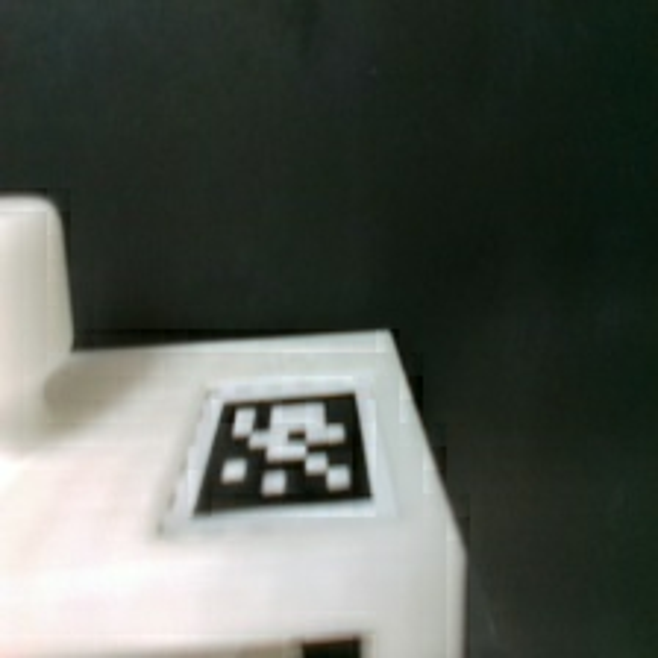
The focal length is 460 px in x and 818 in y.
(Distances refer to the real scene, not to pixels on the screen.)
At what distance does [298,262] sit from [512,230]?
4.1cm

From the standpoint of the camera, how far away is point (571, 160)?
0.089 metres

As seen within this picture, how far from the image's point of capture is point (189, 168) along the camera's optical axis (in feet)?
0.275

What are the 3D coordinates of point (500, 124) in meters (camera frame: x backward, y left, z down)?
(-0.087, -0.031, -0.021)

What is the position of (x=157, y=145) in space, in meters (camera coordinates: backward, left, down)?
(-0.083, 0.031, -0.018)

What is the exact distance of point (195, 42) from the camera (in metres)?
0.081

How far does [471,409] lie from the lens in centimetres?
9.5

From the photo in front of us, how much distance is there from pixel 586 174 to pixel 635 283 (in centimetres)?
1.7

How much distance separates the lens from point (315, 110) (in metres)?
0.084

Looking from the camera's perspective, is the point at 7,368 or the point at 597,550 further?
the point at 597,550

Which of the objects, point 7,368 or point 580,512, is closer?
point 7,368

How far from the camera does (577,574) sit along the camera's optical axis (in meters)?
0.103

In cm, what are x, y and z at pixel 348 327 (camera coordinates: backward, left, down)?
(-9.0, -0.3, 0.0)

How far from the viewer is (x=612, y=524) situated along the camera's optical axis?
101mm

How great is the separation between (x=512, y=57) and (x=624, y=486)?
0.058 m

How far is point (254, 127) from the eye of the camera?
8.4 centimetres

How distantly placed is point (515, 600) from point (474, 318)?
38 mm

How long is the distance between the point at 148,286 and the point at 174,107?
19 mm

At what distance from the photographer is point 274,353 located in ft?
0.279

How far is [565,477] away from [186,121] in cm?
8.6

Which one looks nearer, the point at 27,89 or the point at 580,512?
the point at 27,89
